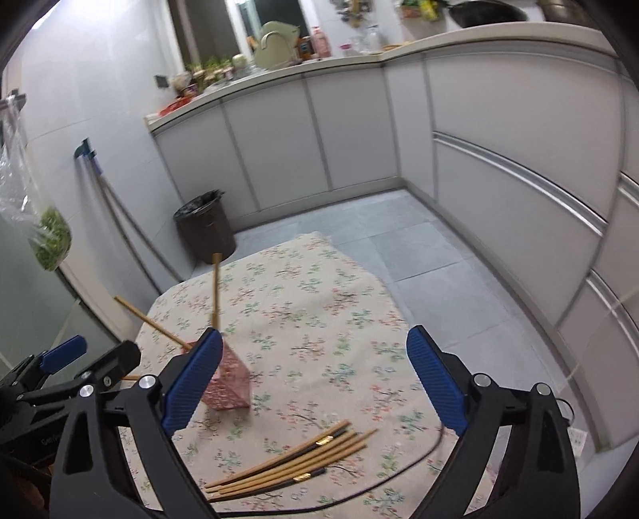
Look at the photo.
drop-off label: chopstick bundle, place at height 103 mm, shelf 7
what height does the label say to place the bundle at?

103 mm

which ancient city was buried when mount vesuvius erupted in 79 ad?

pompeii was buried by that eruption, along with nearby towns like herculaneum.

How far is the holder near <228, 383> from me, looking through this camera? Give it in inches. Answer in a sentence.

The depth of the holder near <228, 383> is 11.1 in.

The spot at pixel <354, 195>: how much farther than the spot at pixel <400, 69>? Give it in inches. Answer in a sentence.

Taking the spot at pixel <400, 69> as the reference, the spot at pixel <354, 195> is farther away by 22.1 in.

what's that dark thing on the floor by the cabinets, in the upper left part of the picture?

it's a black trash bin with a bag-like liner.

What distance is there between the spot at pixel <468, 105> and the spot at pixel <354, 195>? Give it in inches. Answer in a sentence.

The distance separating the spot at pixel <468, 105> and the spot at pixel <354, 195> is roughly 33.6 in.

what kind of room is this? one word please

kitchen

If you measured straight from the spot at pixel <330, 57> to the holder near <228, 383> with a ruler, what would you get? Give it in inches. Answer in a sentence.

A string stretched from the spot at pixel <330, 57> to the holder near <228, 383> would measure 72.6 in.

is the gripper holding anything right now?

no, its blue-padded fingers are open with nothing held between them.

